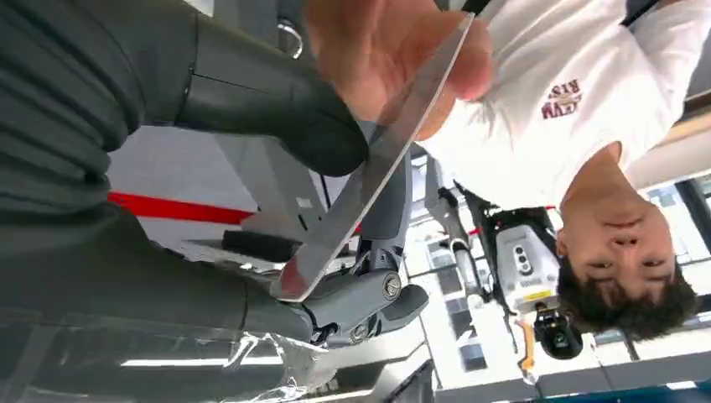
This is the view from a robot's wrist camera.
Operator: distance camera the spot at x=514, y=133
Reply in plain English.
Robot: 26.7 inches or so.
Operator: I need to know which of the spot at x=676, y=104 and the spot at x=309, y=191 is farther from the camera. Reply in plain English.
Robot: The spot at x=309, y=191 is deeper.
Operator: Between the spot at x=693, y=54 and the spot at x=514, y=133, how far is it? Reply in plain English.
Robot: The distance is about 17.1 inches.
Operator: From this vantage point, how far off is the spot at x=410, y=362? Reply in plain English.
Robot: About 169.4 inches.
Operator: Could you estimate how far the spot at x=637, y=122 is from the camera? Reply in plain English.
Robot: I'd estimate 28.2 inches.
Operator: What's the distance to the spot at x=526, y=76 from the camera position? Reply in plain English.
Robot: Close to 26.4 inches.
